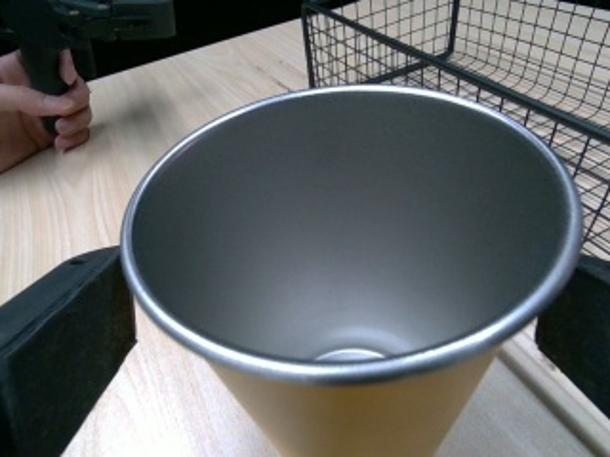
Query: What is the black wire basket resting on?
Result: A light wooden surface
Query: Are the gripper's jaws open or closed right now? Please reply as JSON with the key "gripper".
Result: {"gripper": "open"}
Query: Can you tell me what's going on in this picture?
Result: A metal cup with a shiny rim sits between two dark gripper jaws above a pale wood surface, with a black wire mesh basket behind it and a hand holding a dark object at the upper left.
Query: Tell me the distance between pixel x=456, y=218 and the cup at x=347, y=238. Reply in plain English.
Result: Somewhere around 3.6 cm.
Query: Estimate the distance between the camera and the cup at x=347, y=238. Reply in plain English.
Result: Depth: 13.6 cm.
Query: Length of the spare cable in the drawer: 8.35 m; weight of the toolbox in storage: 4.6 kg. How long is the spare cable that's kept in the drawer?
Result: The spare cable is 8.35 m long.
